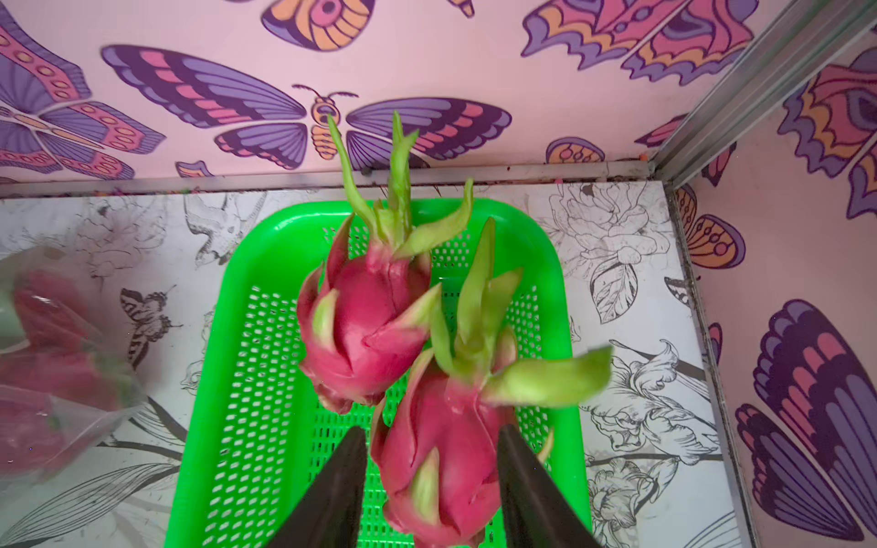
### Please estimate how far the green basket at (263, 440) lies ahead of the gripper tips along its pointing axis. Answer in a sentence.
The axial distance from the jaws to the green basket at (263, 440) is 108 millimetres.

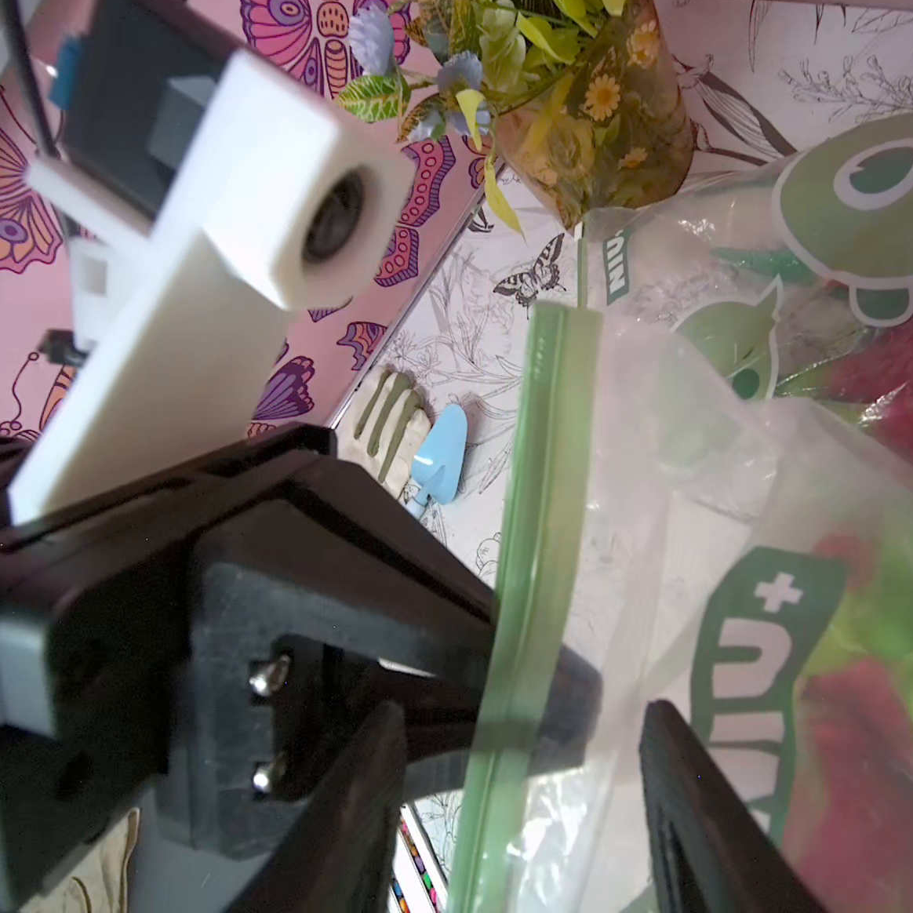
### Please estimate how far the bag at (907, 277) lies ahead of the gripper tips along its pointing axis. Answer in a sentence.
The axial distance from the jaws to the bag at (907, 277) is 197 millimetres.

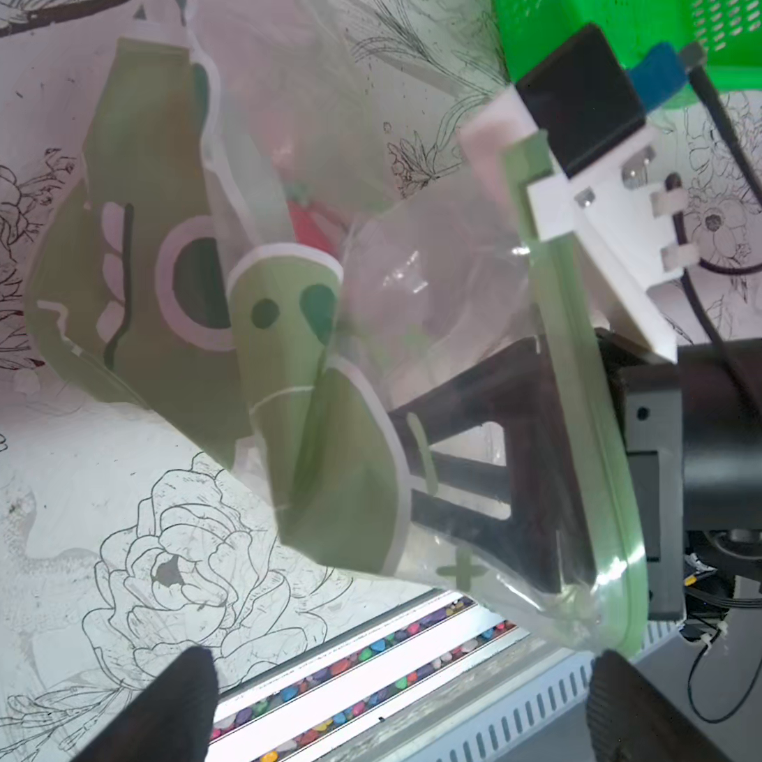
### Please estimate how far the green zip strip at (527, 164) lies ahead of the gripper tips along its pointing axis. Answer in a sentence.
The axial distance from the jaws to the green zip strip at (527, 164) is 76 millimetres.

